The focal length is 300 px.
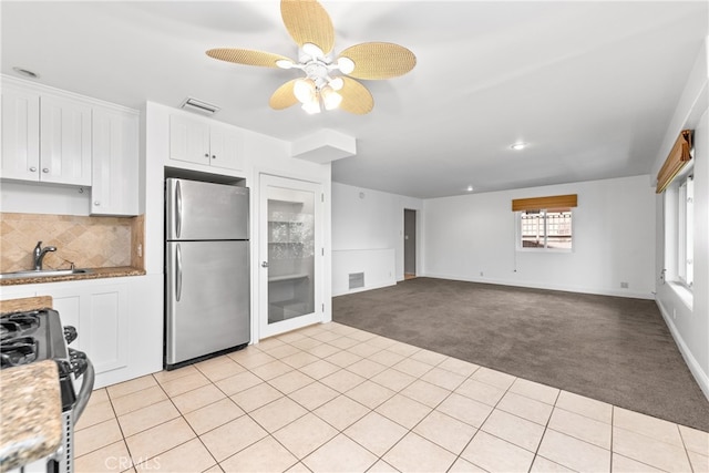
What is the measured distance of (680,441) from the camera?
167 cm

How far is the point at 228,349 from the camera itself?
9.57 ft

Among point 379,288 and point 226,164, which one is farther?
point 379,288

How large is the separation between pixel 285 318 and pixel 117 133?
2439 mm

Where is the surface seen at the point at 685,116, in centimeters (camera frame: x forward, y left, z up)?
(232, -259, 94)

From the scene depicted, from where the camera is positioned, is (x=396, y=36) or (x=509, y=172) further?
(x=509, y=172)

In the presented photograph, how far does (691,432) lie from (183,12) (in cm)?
367

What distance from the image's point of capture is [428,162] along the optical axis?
445 centimetres

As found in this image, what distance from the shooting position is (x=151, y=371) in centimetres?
250

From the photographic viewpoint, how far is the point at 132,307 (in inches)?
95.7

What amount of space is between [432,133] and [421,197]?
493 cm

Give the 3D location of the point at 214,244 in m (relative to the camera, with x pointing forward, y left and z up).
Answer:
(2.78, 1.32, -0.07)

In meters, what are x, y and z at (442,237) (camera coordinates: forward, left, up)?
(8.02, -2.39, -0.03)

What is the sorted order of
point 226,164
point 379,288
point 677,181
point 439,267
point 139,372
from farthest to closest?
1. point 439,267
2. point 379,288
3. point 677,181
4. point 226,164
5. point 139,372

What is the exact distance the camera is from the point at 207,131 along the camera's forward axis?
9.30 ft

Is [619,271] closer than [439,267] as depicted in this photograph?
Yes

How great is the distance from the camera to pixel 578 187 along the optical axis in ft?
19.6

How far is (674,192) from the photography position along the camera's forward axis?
154 inches

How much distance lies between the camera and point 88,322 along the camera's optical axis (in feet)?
7.34

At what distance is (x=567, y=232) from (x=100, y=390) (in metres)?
7.57

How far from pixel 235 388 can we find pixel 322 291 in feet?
5.75

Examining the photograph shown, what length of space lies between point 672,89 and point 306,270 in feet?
12.2

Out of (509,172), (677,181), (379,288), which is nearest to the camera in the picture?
(677,181)
